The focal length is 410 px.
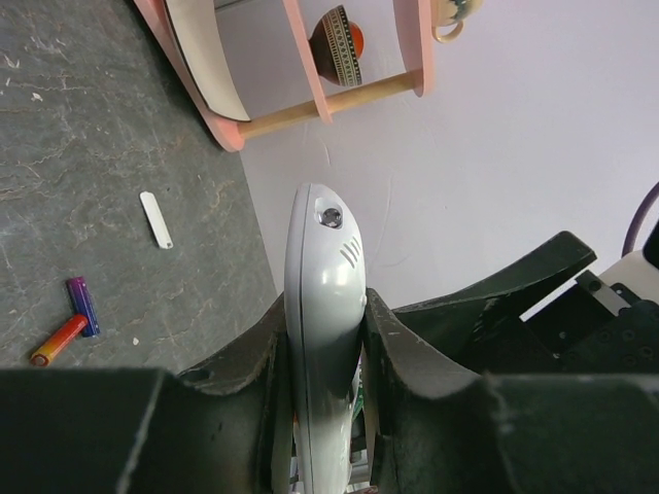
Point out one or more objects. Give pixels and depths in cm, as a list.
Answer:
- white remote control (321,268): 9.3 cm
- small white strip (157,219): 41.7 cm

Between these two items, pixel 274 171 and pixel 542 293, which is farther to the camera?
pixel 274 171

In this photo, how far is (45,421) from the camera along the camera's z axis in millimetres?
32

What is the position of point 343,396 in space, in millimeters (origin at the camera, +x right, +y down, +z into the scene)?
(2, 39, 106)

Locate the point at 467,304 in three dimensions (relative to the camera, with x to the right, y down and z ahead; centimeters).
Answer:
(6.3, 2.7, 19.3)

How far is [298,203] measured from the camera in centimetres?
10.6

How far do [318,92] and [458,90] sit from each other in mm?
329

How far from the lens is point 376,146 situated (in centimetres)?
80.1

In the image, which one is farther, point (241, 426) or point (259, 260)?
point (259, 260)

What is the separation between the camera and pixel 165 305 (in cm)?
39.7

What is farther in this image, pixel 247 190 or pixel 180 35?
pixel 247 190

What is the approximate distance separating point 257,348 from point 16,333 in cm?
22.3

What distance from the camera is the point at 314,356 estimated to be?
0.098 m

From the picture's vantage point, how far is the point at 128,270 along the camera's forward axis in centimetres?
35.3

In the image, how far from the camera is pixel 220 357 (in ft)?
0.286

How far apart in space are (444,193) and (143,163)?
1.843ft

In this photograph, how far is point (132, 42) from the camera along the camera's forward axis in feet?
1.539

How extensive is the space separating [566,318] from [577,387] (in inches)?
8.29
